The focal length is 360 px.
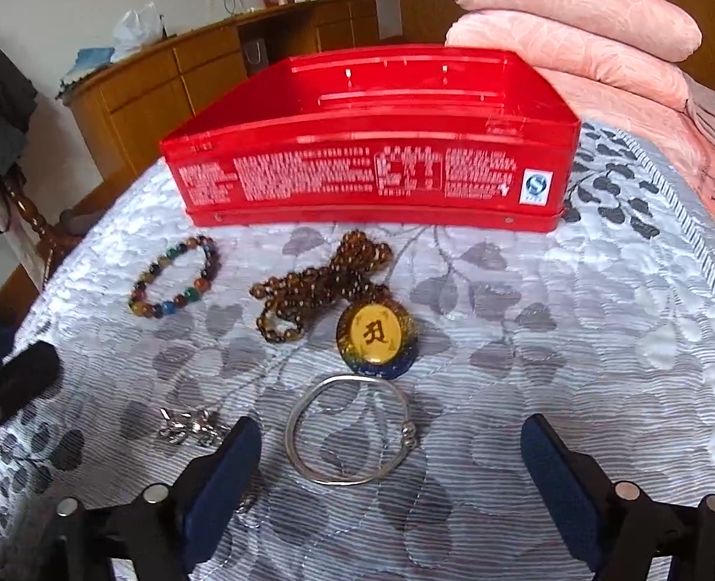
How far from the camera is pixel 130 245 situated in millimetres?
246

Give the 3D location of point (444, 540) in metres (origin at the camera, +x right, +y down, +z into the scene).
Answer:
(0.027, 0.081, 0.093)

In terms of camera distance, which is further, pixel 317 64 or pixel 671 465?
pixel 317 64

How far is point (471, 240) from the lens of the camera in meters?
0.187

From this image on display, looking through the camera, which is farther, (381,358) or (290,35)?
(290,35)

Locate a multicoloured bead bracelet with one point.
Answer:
[175, 284]

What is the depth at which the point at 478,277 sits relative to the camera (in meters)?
0.168

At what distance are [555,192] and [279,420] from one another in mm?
173

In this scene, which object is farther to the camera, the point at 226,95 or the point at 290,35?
the point at 290,35

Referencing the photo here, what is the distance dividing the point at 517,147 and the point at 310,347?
0.445ft

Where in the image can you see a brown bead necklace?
[321,286]

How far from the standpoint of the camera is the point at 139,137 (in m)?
1.228

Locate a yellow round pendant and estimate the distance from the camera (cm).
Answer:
(378, 341), 14.4 cm

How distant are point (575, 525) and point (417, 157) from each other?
16.5cm

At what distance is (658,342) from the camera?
0.124 meters

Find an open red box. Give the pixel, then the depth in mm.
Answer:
[373,155], 173 mm

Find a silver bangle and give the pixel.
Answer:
(349, 429)

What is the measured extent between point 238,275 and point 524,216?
6.40 inches

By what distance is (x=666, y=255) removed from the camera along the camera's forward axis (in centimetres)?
15.8

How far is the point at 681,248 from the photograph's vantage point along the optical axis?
0.160 meters

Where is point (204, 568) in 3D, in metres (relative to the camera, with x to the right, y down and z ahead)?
(-0.060, 0.099, 0.093)

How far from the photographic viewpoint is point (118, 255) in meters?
0.239
